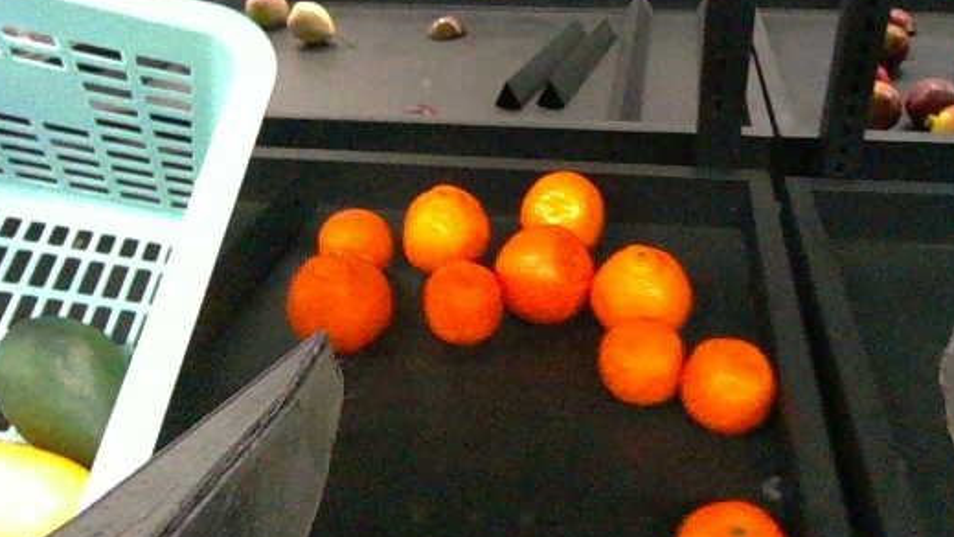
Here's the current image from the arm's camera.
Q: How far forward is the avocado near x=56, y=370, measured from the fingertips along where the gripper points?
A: The avocado near x=56, y=370: 0.18 metres.
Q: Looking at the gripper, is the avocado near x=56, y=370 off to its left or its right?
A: Left, judging by the image.
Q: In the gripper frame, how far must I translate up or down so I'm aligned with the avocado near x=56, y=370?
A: It's 0.18 metres down.
